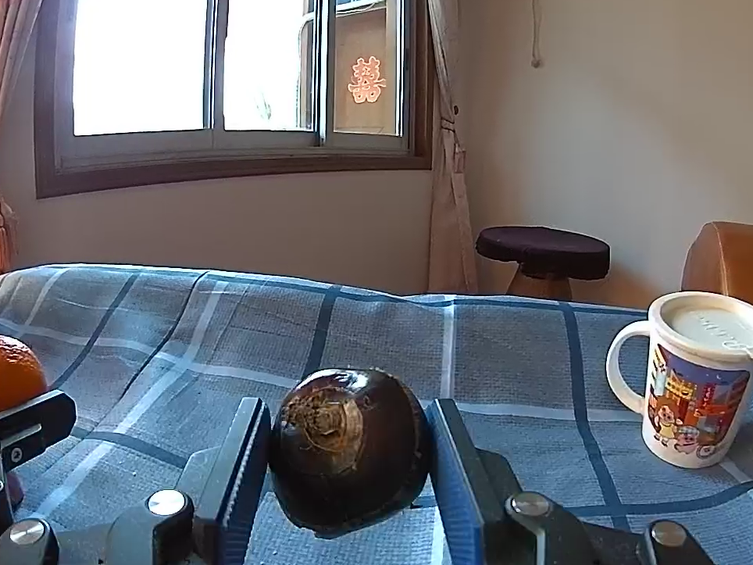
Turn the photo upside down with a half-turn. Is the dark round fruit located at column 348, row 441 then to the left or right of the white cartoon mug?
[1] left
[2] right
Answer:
2
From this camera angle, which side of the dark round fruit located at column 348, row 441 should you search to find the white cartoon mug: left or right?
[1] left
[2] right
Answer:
2
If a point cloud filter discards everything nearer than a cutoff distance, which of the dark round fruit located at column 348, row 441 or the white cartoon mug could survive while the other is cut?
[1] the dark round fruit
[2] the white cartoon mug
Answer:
2
